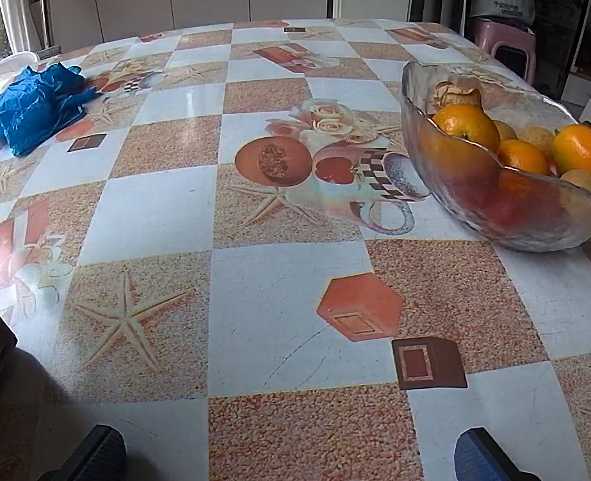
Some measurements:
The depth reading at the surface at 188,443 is 10.4 centimetres.
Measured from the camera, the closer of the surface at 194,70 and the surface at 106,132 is the surface at 106,132.
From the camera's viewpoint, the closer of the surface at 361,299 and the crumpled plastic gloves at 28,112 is the surface at 361,299.
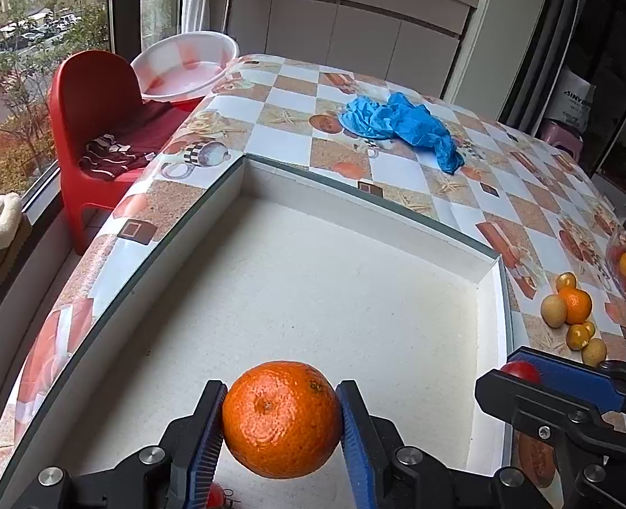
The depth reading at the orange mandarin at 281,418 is 8.9 centimetres.
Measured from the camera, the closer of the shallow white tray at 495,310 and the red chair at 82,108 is the shallow white tray.
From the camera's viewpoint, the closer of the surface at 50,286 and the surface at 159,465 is the surface at 159,465.
